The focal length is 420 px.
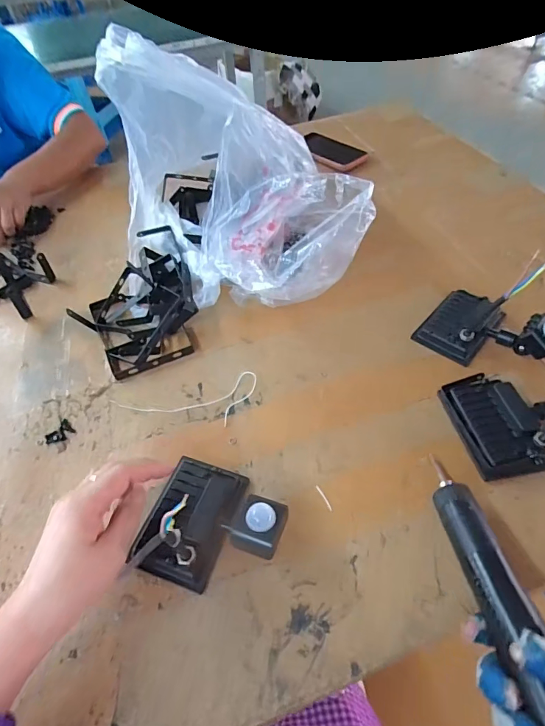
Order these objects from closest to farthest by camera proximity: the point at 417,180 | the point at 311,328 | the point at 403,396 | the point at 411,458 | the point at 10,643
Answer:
the point at 10,643
the point at 411,458
the point at 403,396
the point at 311,328
the point at 417,180

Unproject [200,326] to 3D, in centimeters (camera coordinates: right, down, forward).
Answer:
(-9.6, -4.9, 56.2)

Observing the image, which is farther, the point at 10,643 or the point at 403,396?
the point at 403,396

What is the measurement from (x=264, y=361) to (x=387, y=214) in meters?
0.363

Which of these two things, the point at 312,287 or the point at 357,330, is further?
the point at 357,330

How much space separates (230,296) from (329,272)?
0.525 ft

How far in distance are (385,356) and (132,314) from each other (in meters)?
0.349

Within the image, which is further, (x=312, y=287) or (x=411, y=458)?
(x=312, y=287)

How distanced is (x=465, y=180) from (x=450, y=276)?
0.243 metres

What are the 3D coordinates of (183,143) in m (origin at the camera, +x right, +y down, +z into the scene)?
(-0.141, -0.346, 0.659)

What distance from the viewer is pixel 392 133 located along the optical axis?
35.64 inches

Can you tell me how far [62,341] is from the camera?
562mm

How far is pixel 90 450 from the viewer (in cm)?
45.2

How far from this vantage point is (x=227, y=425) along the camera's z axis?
0.462 metres

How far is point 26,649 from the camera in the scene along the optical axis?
0.259 meters

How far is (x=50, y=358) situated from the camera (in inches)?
21.20

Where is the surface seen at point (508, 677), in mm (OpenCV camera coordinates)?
(150, 199, 266)

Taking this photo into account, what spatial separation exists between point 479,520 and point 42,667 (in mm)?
365

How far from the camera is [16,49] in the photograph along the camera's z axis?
2.744 ft

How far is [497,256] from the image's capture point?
0.621 meters

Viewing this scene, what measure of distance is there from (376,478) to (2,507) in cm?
37.0

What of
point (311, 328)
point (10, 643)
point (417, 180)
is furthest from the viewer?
point (417, 180)

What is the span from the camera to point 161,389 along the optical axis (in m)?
0.497
